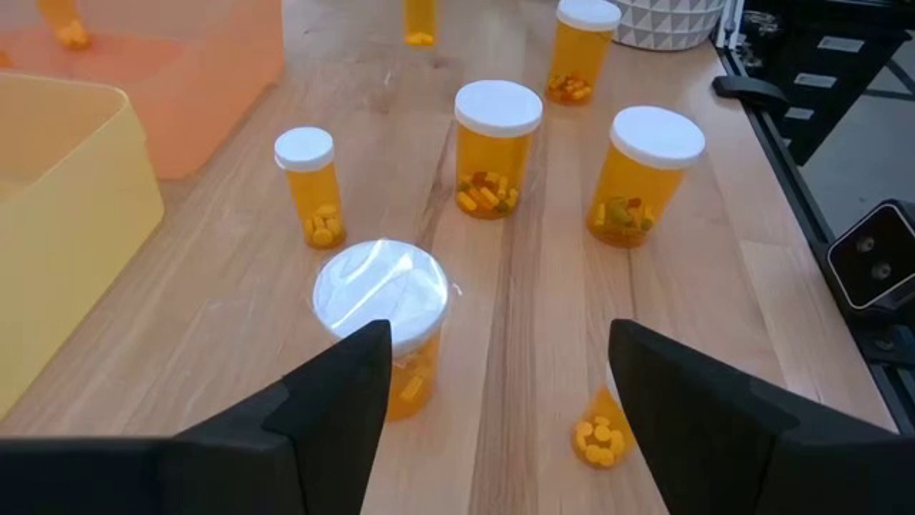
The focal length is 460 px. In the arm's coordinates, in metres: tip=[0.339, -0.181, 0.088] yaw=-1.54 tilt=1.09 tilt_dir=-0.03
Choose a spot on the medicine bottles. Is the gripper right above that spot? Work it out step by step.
Medicine bottles: pixel (498, 150)
Where the gripper would land: (463, 472)
Error right in the picture: about 0.013 m
Error up in the picture: about 0.141 m
Picture right, in the arm's axes = (cos(yaw), sin(yaw)) = (cos(-1.54), sin(-1.54)) = (0.031, -1.000)
Picture up, in the arm's axes = (-sin(yaw), cos(yaw)) = (1.000, 0.031)
Move = error right * picture right + error up * picture up = 0.013 * (0.031, -1.000) + 0.141 * (1.000, 0.031) = (0.141, -0.009) m
New position = tip + move = (0.339, -0.181) + (0.141, -0.009) = (0.480, -0.190) m
Distance to move = sqrt(0.141^2 + (-0.009)^2) = 0.141 m
Lined up (within 0.02 m)? 0.141 >= 0.02, so no
